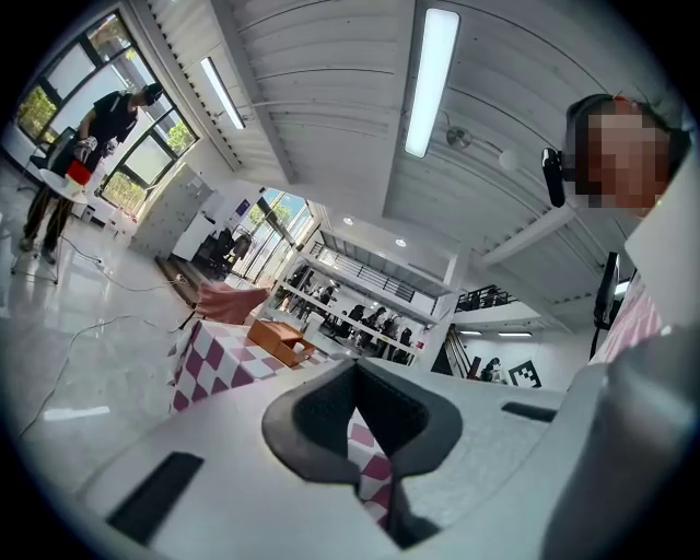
Which would the camera see as farther away: pixel 237,210 or the box seen at 281,341? Tell me briefly. Pixel 237,210 is deeper.
What distance separates pixel 398,251 from the camera? Roughly is fine. Tell me briefly. 26 feet, roughly.
How do pixel 240,246 and pixel 316,127 compare, which is closer to the camera? Tell me briefly. Pixel 316,127 is closer.
How far apart are pixel 316,127 and the box seen at 281,341 in real space, point to point? Roughly is fine. Tell me briefly. Around 8 feet.
between pixel 312,151 and pixel 212,314 which is further from camera
Tell me briefly. Pixel 312,151, I'd say.
How far away from the viewer does pixel 442,369 sit? Roughly is fine. Tell me briefly. Somewhere near 15 feet.
How far would I have to move to get from pixel 442,369 to pixel 237,210 in a straight line? Roughly is fine. Tell me briefly. The distance is about 26 feet.
